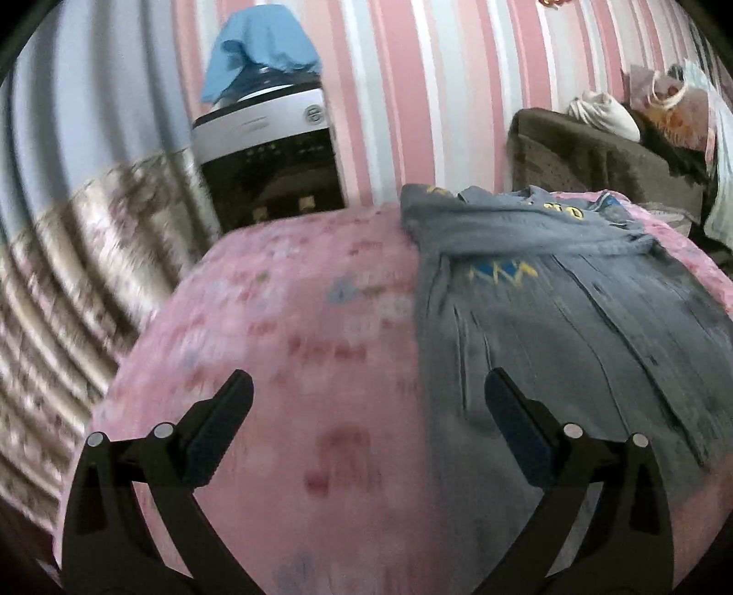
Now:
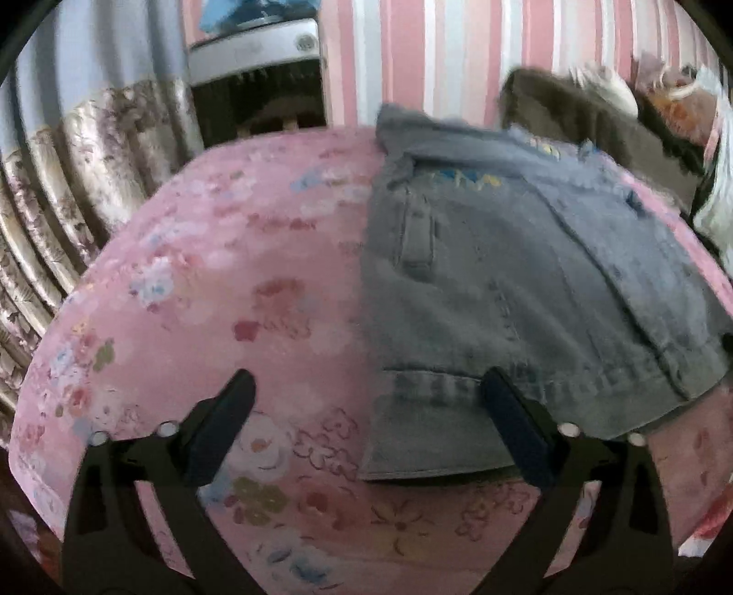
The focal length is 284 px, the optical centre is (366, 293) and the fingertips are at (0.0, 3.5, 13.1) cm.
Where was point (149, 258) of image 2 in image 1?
[187, 381]
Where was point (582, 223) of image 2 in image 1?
[618, 304]
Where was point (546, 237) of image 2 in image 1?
[588, 337]
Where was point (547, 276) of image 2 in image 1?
[594, 388]
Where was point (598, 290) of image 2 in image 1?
[638, 387]
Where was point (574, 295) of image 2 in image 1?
[616, 400]
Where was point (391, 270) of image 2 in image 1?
[455, 421]
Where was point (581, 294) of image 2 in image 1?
[623, 396]
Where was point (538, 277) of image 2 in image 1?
[587, 393]
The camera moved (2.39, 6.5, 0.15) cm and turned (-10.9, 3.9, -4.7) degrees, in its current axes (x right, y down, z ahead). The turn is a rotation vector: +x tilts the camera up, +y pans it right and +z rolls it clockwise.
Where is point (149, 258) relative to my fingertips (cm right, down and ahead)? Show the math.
In image 1: (187, 381)
Lens distortion: too large to triangulate
Estimated depth ≈ 22.3 cm
Right of the camera ≈ -22.0 cm
Down from the camera ≈ -3.6 cm
Offset = (right, down, depth) - fingertips = (-22.0, -3.6, 22.3) - (0.0, 3.5, 13.1) = (-22.0, -7.1, 9.2) cm
Between the fingers? no
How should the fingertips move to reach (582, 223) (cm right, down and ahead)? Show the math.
In image 1: (618, 304)
Lens distortion: too large to triangulate
Estimated depth ≈ 22.0 cm
Right of the camera ≈ 22.1 cm
Down from the camera ≈ -7.2 cm
Offset = (right, down, depth) - fingertips = (22.1, -7.2, 22.0) - (0.0, 3.5, 13.1) = (22.1, -10.7, 8.9) cm
Between the fingers? no
